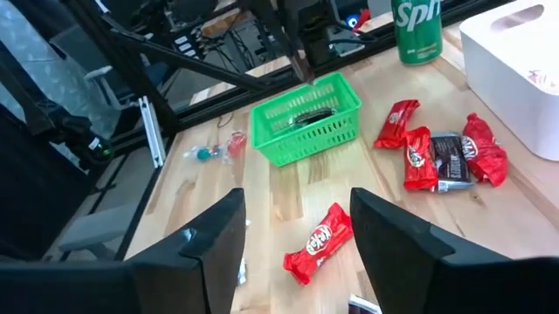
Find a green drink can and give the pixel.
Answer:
(419,31)

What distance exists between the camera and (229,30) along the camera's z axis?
150.7cm

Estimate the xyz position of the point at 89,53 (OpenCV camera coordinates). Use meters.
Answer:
(-1.585, -0.850, 2.376)

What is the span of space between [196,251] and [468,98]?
0.415 metres

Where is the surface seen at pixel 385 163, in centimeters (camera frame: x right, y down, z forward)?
(13.1, 1.1, 34.2)

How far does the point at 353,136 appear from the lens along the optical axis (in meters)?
0.390

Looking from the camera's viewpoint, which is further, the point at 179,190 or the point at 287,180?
the point at 179,190

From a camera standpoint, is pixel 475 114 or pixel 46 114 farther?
pixel 46 114

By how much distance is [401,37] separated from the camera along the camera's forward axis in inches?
17.37

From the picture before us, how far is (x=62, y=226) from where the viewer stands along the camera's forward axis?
6.974ft

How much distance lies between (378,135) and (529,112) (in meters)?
0.151

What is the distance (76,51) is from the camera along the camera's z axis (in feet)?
7.693

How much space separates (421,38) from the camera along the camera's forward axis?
1.395ft

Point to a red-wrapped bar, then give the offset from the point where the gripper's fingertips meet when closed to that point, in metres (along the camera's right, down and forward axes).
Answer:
(319,244), offset (0.030, 0.069, 0.166)

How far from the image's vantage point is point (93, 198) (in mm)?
2391

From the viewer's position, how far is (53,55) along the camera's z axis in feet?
7.795

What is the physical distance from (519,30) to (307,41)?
31.1 centimetres

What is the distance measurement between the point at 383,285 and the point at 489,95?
0.340 meters

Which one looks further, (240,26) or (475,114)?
(240,26)
